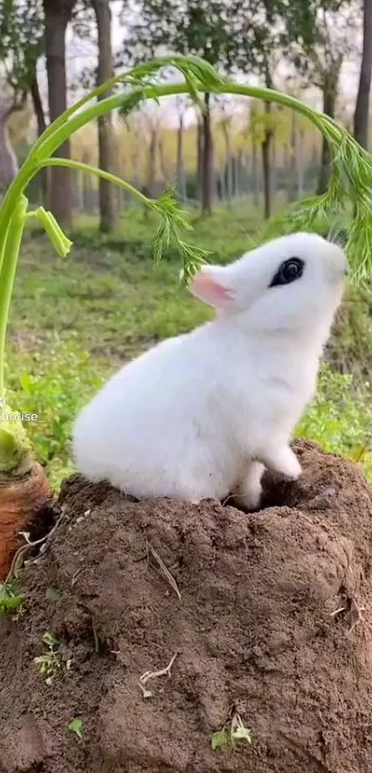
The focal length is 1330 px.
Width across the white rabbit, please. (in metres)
About 0.087 m across.
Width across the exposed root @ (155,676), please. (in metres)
About 0.004 m across.
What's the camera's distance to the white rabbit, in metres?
The depth is 0.620 m.
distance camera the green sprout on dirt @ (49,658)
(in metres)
I'd say 0.609 m.
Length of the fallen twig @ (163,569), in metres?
0.030 m end to end.
